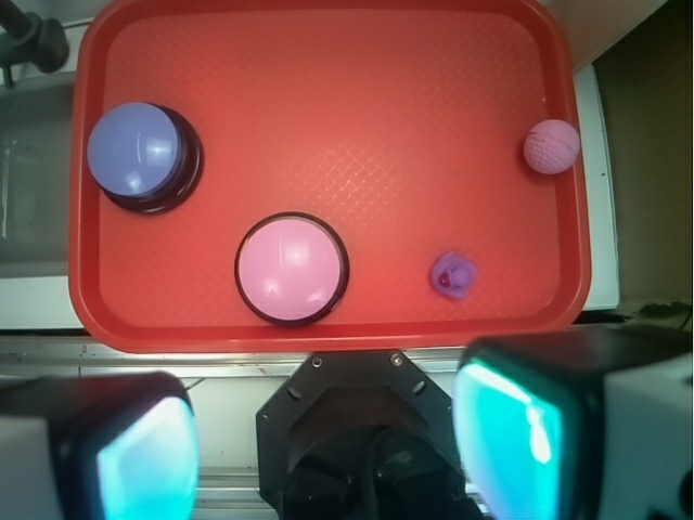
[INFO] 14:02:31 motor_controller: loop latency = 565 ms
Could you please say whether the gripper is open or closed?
Open
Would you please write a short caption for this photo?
Small colorful objects on a red tray
Work out how far the point near column 453, row 273 is from the camera's viewpoint. Use meters. Leave out the unit.
0.268
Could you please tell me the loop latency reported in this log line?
565 ms
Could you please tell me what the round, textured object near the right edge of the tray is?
A pink ball
